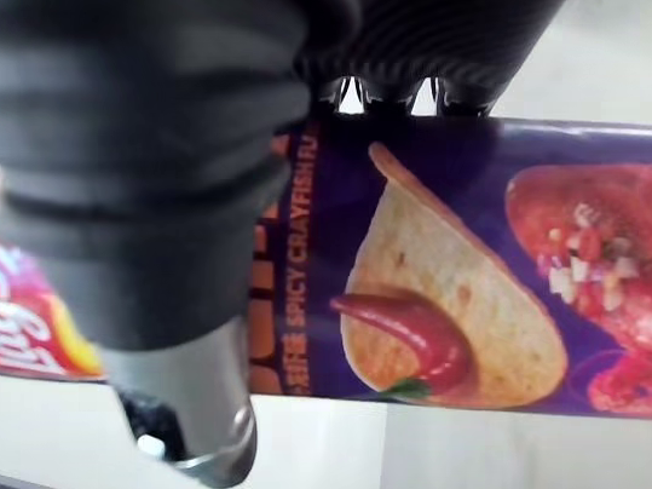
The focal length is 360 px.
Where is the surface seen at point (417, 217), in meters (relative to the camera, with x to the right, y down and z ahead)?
(0.020, -0.006, 0.081)

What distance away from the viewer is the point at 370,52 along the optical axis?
0.073m

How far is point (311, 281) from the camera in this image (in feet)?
0.262

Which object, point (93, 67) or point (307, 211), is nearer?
point (93, 67)

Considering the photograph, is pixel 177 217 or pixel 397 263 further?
pixel 397 263

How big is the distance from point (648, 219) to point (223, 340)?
9.0 centimetres

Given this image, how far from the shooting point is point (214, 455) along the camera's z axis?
0.071 m

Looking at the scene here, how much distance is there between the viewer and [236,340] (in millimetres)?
67

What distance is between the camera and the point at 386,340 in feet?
0.266

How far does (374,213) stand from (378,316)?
0.023 m

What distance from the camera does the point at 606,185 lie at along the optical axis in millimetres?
80

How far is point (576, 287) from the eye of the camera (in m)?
0.079

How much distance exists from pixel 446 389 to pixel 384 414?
0.604 meters

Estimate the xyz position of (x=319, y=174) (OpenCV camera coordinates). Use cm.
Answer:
(-0.1, -1.5, 8.1)

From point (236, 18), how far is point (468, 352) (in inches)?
3.02

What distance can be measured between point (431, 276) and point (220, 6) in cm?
6.2

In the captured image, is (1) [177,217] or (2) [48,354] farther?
(2) [48,354]

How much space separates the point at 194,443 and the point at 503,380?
6.8cm

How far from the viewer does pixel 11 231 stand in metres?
0.048

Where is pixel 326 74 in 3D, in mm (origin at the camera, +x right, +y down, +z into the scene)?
(0, -38, 83)

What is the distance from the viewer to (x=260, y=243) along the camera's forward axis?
0.079 metres
